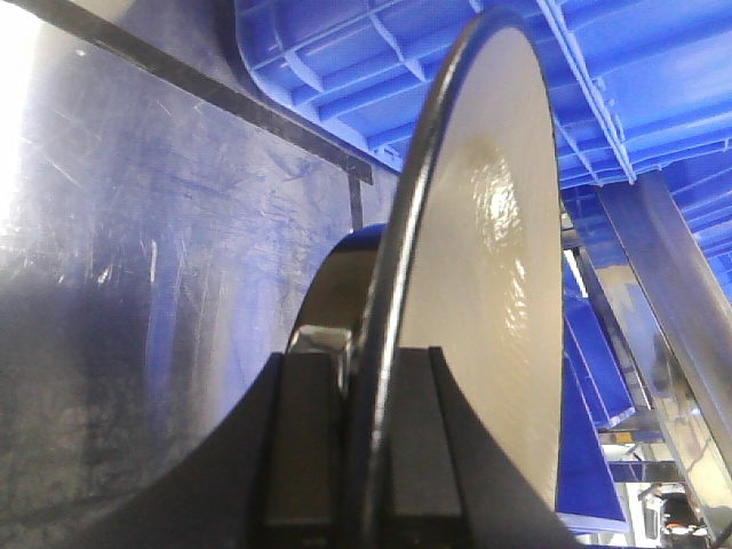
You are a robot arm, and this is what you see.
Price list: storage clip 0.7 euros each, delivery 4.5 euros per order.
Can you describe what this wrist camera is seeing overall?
A round, pale object with a dark rim stands edge-on in front of the camera, next to the black gripper at the bottom. On the left is a scuffed, shiny metal surface, and blue plastic crates or bins fill the top and right. Metal bars and some clutter can be seen at the far right.

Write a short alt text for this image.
A round, pale object with a dark rim seen up close by a robot gripper, with a metal surface and blue plastic crates behind it.

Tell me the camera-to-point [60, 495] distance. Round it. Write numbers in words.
Twenty centimetres

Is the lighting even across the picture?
No, there is a bright glare at the upper left, while the lower left and the gripper are quite dark.

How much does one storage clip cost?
One storage clip costs 0.7 euros.

